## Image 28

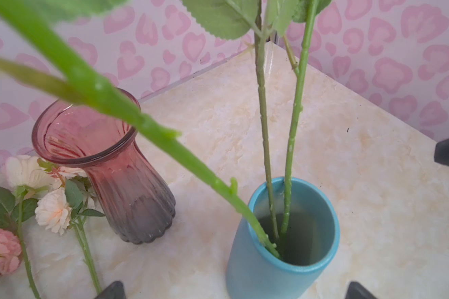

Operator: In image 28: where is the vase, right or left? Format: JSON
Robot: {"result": "left"}
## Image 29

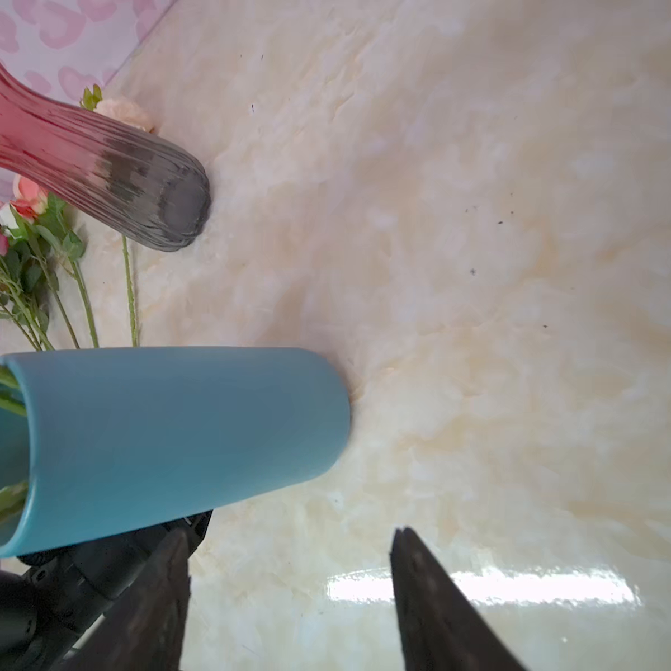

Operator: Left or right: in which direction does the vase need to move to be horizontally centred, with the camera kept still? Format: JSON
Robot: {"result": "right"}
